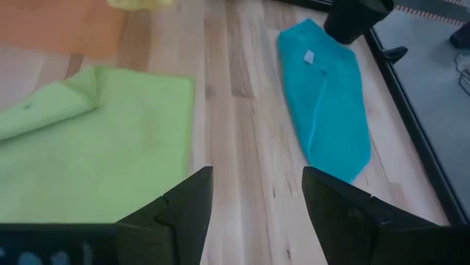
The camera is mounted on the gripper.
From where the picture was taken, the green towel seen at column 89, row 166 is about 277 millimeters away.
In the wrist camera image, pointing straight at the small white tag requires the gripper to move up.
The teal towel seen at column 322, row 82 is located 392 millimeters from the end effector's fingertips.
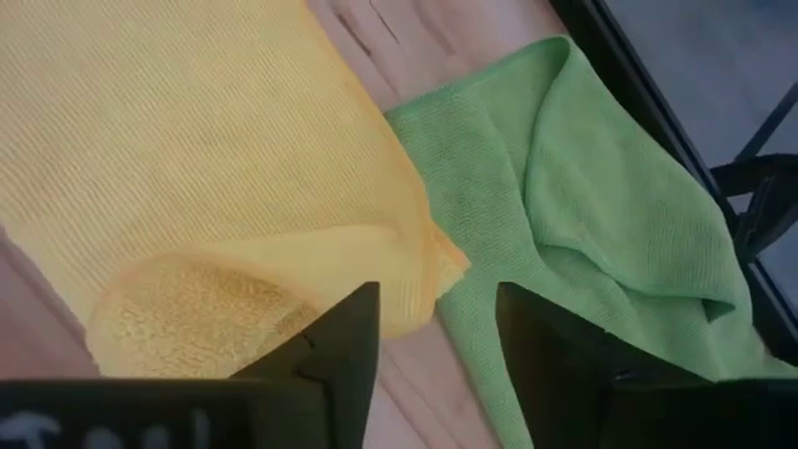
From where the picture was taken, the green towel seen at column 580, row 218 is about 241 millimeters away.
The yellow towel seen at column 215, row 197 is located 118 millimeters from the end effector's fingertips.
